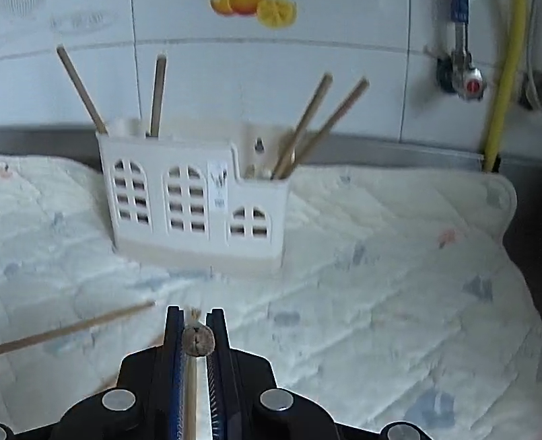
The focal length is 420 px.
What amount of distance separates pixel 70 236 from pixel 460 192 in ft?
1.597

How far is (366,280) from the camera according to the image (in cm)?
43.3

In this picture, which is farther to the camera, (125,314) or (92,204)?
(92,204)

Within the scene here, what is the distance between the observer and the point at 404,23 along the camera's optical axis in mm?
426

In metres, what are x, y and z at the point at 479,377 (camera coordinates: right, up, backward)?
(0.187, -0.132, -0.309)

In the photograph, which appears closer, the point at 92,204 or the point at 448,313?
the point at 448,313

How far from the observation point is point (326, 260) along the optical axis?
18.24 inches

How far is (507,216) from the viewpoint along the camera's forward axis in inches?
19.02

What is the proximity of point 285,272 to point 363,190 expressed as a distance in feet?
0.464

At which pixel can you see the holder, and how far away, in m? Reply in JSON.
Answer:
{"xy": [190, 197], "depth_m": 0.395}

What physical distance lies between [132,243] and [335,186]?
0.803 ft

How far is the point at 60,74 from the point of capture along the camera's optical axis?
489 millimetres

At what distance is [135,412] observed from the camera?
0.233ft

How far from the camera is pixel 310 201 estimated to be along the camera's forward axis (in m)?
0.508

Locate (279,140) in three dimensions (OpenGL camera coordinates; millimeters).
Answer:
(10, 81, -419)

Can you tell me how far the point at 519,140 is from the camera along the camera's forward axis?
46.7cm

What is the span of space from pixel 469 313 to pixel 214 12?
43.3 cm

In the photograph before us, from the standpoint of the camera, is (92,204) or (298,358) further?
(92,204)

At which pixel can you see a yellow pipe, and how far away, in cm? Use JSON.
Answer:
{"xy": [518, 11], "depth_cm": 36.6}
